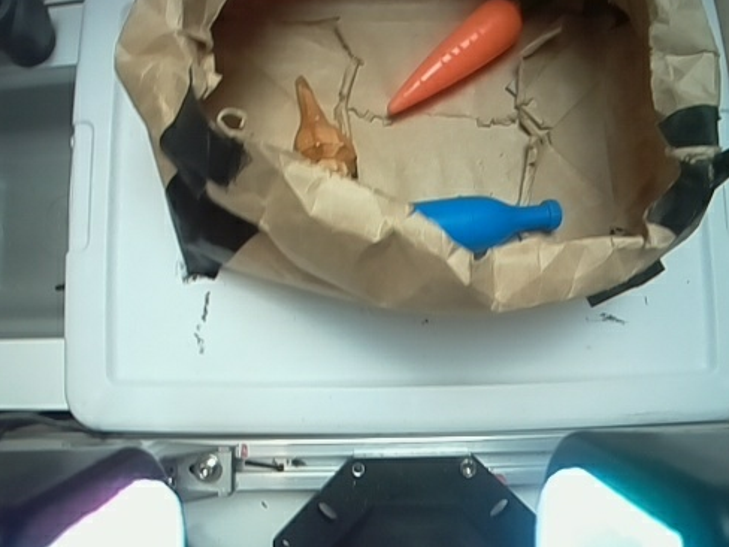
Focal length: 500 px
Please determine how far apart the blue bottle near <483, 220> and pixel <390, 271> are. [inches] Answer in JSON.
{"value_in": 4.2}

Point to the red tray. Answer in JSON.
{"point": null}

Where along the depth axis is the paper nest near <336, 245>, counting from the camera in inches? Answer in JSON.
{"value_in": 7.1}

